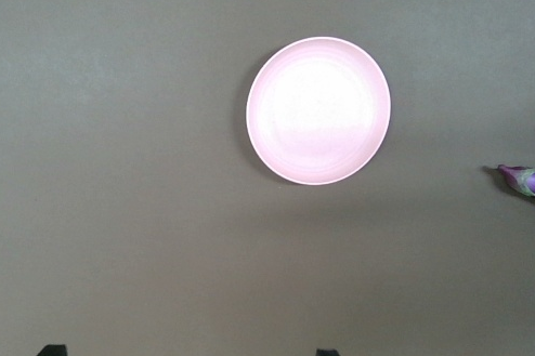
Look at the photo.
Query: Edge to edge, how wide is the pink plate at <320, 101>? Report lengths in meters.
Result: Roughly 0.196 meters.
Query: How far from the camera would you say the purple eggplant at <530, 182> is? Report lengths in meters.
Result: Roughly 0.593 meters.
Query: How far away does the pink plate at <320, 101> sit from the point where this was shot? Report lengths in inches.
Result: Roughly 23.2 inches.
